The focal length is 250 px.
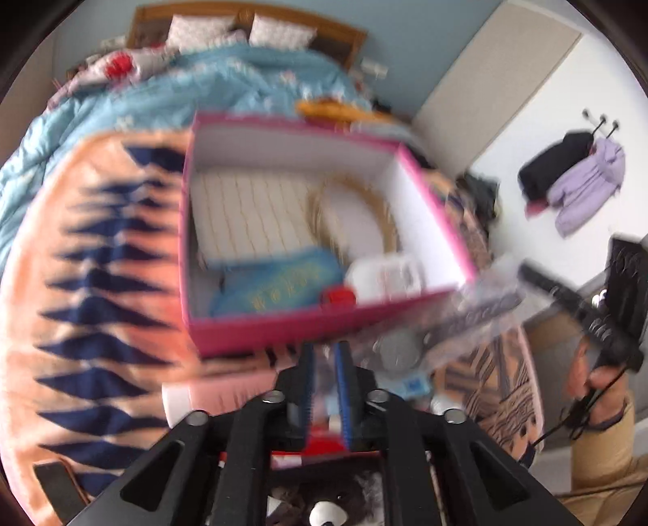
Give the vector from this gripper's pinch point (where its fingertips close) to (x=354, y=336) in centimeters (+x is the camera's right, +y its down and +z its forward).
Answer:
(2.9, 1.6, 11.1)

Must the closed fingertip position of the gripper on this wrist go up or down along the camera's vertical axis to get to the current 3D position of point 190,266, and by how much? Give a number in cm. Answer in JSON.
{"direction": "up", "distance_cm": 5.3}

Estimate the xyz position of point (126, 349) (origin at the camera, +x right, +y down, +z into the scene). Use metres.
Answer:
(-0.182, 0.059, 0.170)

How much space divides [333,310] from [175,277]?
0.572ft

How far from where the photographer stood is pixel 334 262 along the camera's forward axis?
10.66 inches

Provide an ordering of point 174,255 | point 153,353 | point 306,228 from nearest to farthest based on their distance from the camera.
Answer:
1. point 153,353
2. point 174,255
3. point 306,228

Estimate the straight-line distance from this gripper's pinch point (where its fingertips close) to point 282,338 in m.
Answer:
0.085

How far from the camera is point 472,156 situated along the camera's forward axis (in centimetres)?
146.3

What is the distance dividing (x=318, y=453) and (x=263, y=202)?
0.266 m

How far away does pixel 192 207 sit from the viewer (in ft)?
0.749

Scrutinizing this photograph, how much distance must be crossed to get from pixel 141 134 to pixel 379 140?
0.427m

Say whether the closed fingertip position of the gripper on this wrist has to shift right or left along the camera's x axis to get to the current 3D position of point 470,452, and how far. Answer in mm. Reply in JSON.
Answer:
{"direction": "right", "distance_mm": 38}

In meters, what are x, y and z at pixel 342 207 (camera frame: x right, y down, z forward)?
(0.024, -0.113, 0.353)

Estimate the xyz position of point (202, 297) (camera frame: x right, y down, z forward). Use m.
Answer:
(-0.120, 0.012, 0.223)

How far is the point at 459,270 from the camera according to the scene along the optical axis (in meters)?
0.274

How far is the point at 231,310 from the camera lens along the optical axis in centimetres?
20.6

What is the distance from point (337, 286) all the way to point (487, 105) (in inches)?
80.85

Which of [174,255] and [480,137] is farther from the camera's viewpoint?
[480,137]

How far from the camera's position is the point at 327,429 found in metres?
0.210

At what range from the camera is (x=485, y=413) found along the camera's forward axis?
0.979 feet

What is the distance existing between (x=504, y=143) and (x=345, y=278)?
5.973ft

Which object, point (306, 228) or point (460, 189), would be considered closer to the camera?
point (306, 228)

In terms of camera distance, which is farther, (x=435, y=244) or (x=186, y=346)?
(x=435, y=244)

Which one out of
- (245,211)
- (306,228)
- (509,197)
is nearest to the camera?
(245,211)

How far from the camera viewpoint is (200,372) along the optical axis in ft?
0.638

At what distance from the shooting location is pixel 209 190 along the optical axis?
247mm

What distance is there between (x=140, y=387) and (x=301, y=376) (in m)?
0.191
